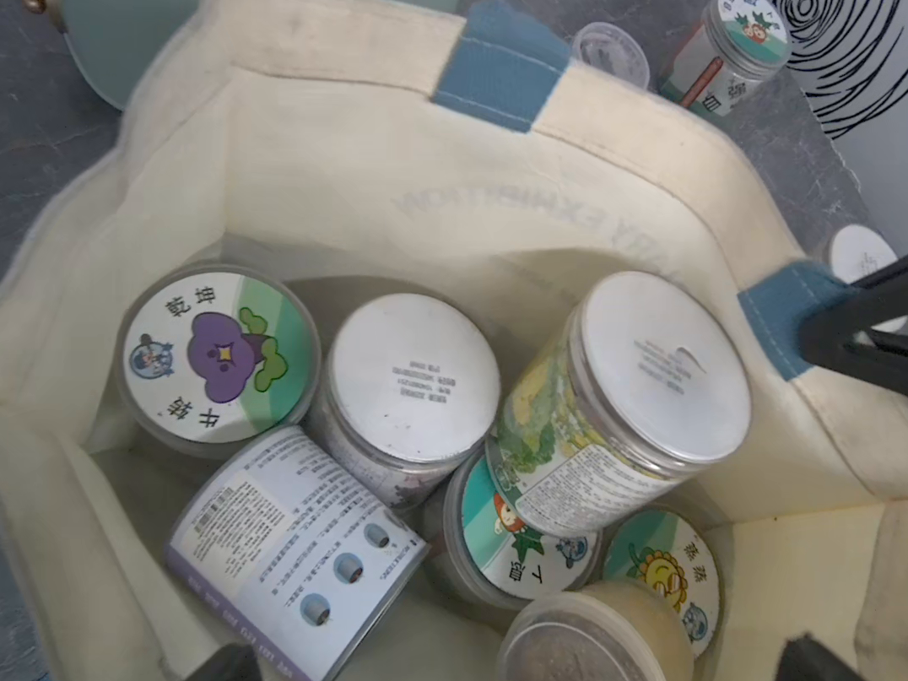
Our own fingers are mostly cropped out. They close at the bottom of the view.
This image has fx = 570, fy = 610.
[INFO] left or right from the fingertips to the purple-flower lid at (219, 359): Left
